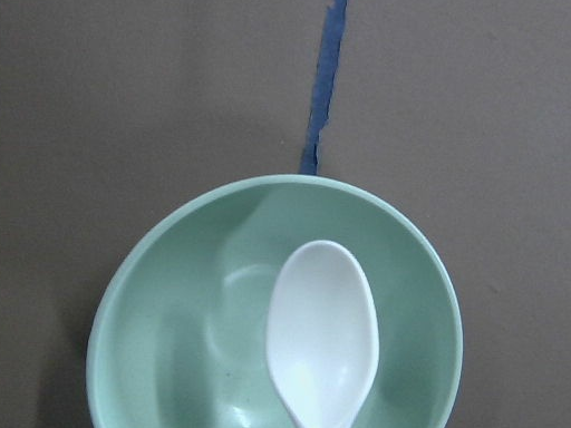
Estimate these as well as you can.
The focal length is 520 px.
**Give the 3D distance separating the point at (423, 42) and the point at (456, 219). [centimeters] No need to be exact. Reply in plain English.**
Around 9 centimeters.

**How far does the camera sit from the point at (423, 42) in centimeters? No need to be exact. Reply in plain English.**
25 centimeters.

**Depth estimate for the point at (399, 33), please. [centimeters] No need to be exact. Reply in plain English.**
About 24 centimeters.

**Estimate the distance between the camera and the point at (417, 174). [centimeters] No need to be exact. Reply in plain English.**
25 centimeters from the camera.

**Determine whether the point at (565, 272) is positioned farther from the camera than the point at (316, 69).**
Yes.

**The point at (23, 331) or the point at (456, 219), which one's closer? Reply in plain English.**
The point at (23, 331), by the look of it.

